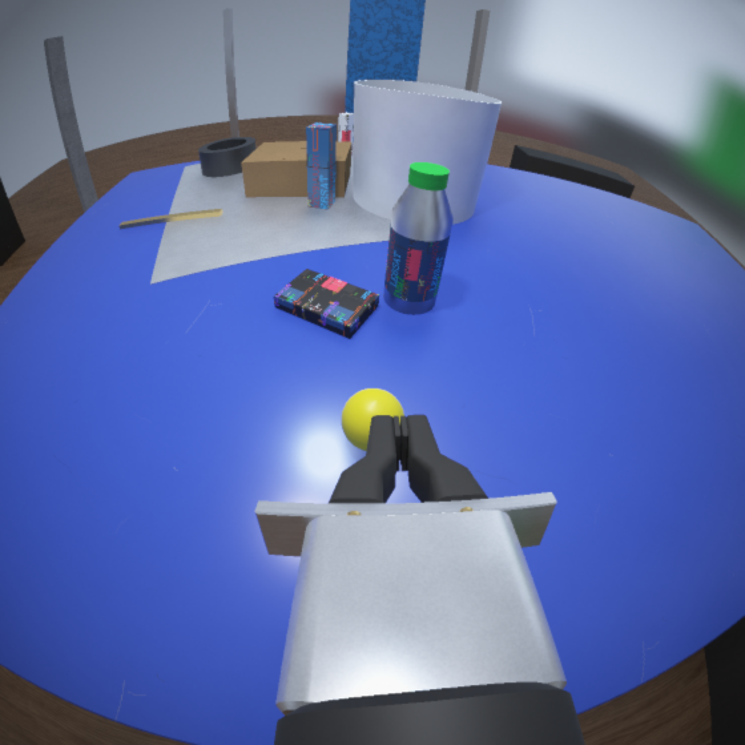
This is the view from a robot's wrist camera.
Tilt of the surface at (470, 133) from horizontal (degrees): 88
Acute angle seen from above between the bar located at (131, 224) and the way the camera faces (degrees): 83
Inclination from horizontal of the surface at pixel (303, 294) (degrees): 0
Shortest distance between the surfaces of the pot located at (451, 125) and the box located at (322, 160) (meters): 0.025
